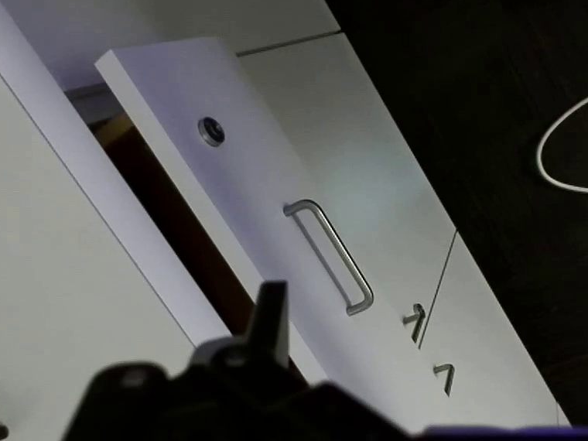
Checking: how far is the handle at x=336, y=257 from my camera right now? -> 20.2 inches
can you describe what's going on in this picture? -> a dark gripper is in front of white furniture with metal handles, seen at a tilt. one drawer with a round lock and a bar handle sticks out, and there's a dark floor with a white cable at the right.
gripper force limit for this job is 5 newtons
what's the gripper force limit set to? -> it's set to 5 newtons.
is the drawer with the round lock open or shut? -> it's pulled partly open.
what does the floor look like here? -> the floor is very dark, almost black.
